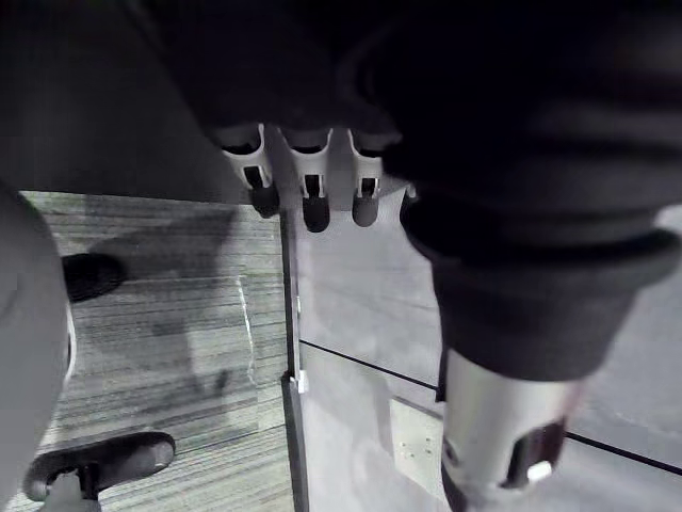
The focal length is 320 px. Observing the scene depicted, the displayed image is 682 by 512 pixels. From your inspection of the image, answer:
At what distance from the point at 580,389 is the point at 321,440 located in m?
0.67

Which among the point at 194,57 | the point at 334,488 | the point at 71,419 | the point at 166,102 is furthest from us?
the point at 334,488

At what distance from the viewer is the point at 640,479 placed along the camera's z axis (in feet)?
0.66

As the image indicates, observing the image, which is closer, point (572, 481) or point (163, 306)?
point (572, 481)

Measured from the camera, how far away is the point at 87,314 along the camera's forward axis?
0.52 meters

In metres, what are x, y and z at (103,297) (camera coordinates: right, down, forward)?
(-0.399, 0.050, 0.527)

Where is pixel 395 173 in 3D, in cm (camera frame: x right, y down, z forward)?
(0.9, -1.8, 6.2)

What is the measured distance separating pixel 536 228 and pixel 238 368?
2.190ft

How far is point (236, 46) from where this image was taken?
0.06m

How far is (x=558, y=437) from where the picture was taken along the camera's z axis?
7.2cm

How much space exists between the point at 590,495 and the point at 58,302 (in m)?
0.35

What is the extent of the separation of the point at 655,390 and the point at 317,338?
0.50 metres

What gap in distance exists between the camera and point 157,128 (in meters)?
0.21

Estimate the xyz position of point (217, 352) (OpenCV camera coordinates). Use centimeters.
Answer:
(-25.0, 16.5, 61.7)

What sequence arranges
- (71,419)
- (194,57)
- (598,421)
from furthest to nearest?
(71,419)
(598,421)
(194,57)

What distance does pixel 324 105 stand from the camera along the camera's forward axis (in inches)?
2.81

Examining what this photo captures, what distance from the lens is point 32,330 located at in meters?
0.13

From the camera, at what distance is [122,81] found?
166 millimetres

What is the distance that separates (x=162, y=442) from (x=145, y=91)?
56.8 centimetres

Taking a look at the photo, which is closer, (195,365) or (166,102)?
(166,102)

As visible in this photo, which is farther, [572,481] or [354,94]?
[572,481]

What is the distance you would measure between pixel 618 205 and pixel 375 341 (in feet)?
1.37

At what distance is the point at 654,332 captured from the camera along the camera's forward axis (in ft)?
0.62
